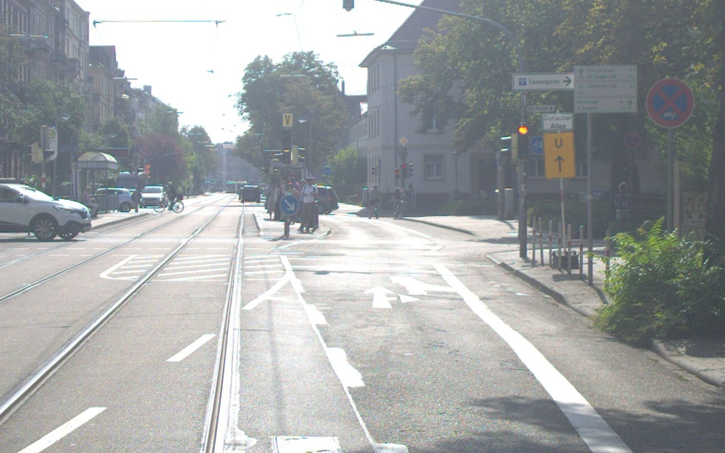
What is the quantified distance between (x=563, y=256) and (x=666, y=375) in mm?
17664

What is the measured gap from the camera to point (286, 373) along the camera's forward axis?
1355 cm

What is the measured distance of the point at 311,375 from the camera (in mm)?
13488

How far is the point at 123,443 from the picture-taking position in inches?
387

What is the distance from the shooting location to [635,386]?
45.4 feet

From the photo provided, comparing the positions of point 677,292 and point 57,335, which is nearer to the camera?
point 57,335

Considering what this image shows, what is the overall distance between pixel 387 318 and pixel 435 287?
21.6 ft

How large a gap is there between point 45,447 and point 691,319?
9468 mm

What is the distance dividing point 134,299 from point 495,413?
36.9ft

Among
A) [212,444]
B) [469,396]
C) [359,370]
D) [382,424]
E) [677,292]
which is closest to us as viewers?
[212,444]

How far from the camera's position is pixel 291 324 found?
1853 cm

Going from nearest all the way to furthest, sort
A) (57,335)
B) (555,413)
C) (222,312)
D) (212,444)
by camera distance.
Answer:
(212,444)
(555,413)
(57,335)
(222,312)

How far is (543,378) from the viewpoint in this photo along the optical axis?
14.0m

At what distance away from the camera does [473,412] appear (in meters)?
11.6

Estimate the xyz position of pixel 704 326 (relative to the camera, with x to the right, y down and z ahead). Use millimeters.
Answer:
(3581, 1044, 17434)

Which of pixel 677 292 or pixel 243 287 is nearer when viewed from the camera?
pixel 677 292

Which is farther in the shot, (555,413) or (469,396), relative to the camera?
(469,396)

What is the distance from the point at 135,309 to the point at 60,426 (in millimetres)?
9936

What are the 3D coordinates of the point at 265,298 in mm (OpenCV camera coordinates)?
(-1333, 982, 22655)

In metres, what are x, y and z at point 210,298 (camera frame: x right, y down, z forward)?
(-2.05, 0.97, 22.31)

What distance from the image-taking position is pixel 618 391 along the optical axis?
43.7 feet

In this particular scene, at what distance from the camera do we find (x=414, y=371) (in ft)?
46.5

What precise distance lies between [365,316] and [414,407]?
8.39 m
